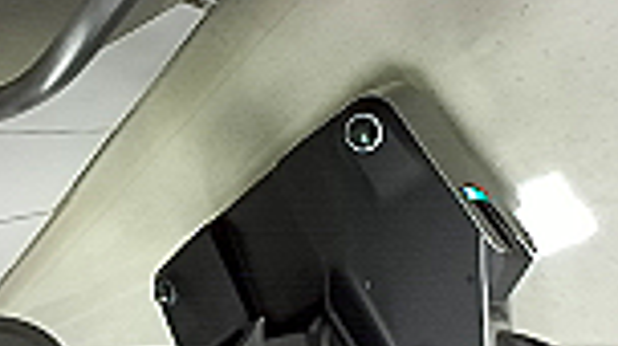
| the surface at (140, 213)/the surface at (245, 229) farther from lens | the surface at (140, 213) |
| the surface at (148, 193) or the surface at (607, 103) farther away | the surface at (148, 193) |
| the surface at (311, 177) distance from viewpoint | 56.2 cm |
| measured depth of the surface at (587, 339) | 64.2 cm |
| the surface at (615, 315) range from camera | 61.8 cm |
